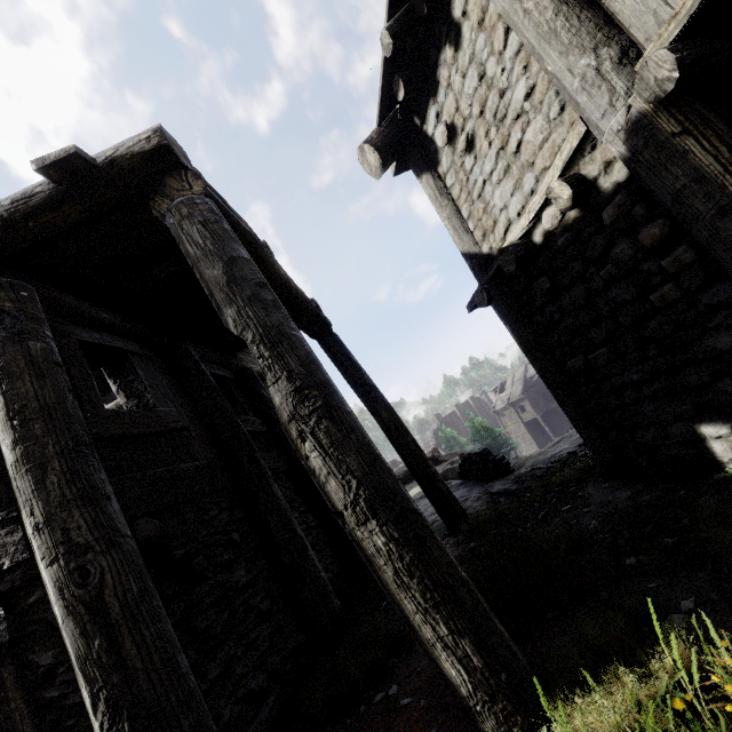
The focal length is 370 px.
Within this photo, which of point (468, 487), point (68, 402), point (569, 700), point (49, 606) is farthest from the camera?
point (468, 487)

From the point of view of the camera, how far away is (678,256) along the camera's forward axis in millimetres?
2922

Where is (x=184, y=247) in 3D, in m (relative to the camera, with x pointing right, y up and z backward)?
(-1.46, 0.95, -2.95)

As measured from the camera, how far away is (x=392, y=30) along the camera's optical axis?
4242mm

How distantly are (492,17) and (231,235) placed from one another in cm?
346

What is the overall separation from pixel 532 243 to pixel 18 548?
551 centimetres

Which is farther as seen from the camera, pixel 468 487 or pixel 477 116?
pixel 468 487

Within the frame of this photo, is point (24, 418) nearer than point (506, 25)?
Yes

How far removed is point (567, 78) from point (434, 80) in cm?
237

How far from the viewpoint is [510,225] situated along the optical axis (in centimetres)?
459

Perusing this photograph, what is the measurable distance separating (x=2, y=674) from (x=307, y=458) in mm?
2558

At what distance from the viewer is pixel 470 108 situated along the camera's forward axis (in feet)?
14.7

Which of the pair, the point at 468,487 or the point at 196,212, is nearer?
the point at 196,212

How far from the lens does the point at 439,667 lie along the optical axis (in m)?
2.00

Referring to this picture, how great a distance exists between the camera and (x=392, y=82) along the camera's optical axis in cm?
508

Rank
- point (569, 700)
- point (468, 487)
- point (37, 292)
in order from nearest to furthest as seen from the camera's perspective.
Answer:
point (569, 700), point (37, 292), point (468, 487)

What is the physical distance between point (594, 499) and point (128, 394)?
18.7 feet

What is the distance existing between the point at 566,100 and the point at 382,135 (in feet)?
10.0

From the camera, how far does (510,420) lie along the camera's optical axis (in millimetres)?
46250

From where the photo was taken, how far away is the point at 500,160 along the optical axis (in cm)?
435

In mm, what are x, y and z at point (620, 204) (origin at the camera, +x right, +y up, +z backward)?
(2201, 1400, -3166)

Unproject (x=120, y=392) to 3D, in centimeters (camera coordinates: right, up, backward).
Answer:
(-305, -33, -454)

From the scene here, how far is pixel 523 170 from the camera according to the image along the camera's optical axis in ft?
13.4
